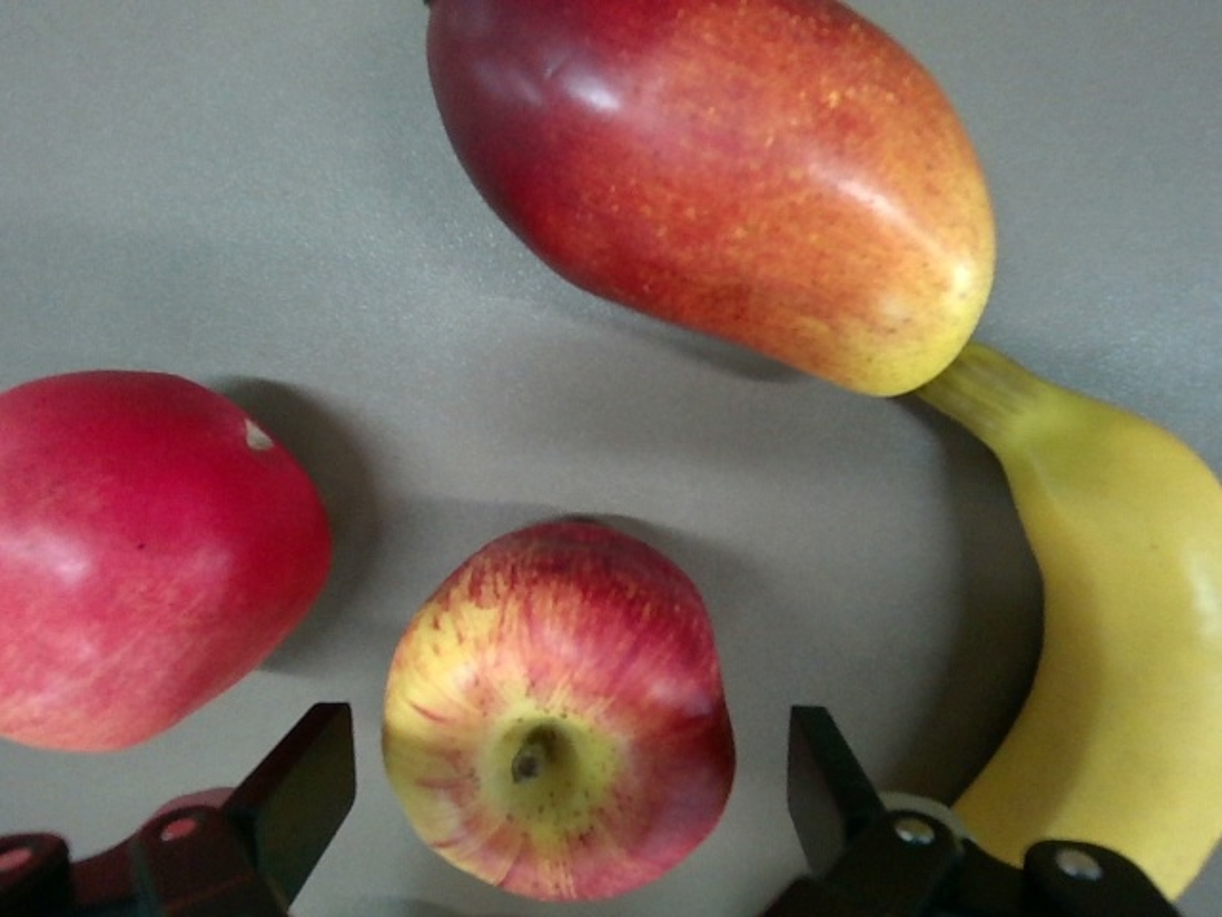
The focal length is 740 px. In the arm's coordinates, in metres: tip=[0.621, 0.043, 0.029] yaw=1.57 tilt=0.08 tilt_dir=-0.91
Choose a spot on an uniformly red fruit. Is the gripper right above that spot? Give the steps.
Uniformly red fruit: pixel (144, 554)
Where the gripper would land: (570, 746)
Offset right in the image ≈ -0.072 m
Offset up in the image ≈ 0.052 m
Image right, in the arm's axes = (cos(yaw), sin(yaw)) = (cos(1.57), sin(1.57)) = (0.001, 1.000)
Image up, in the arm's axes = (-sin(yaw), cos(yaw)) = (-1.000, 0.001)
Move = offset right · image right + offset up · image up = -0.072 · (0.001, 1.000) + 0.052 · (-1.000, 0.001) = (-0.052, -0.072) m
New position = tip + move = (0.621, 0.043) + (-0.052, -0.072) = (0.569, -0.029) m
Distance to move = √((-0.052)² + (-0.072)²) = 0.089 m
Lined up (within 0.02 m)? 0.089 ≥ 0.02, so no
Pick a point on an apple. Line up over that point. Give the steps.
Apple: pixel (558, 736)
Where the gripper would land: (570, 746)
Offset right in the image ≈ 0.002 m
Offset up in the image ≈ 0.015 m
Image right, in the arm's axes = (cos(yaw), sin(yaw)) = (cos(1.57), sin(1.57)) = (0.001, 1.000)
Image up, in the arm's axes = (-sin(yaw), cos(yaw)) = (-1.000, 0.001)
Move = offset right · image right + offset up · image up = 0.002 · (0.001, 1.000) + 0.015 · (-1.000, 0.001) = (-0.015, 0.002) m
New position = tip + move = (0.621, 0.043) + (-0.015, 0.002) = (0.606, 0.045) m
Distance to move = √((-0.015)² + 0.002²) = 0.015 m
Lined up already (within 0.02 m)? 0.015 < 0.02, so yes
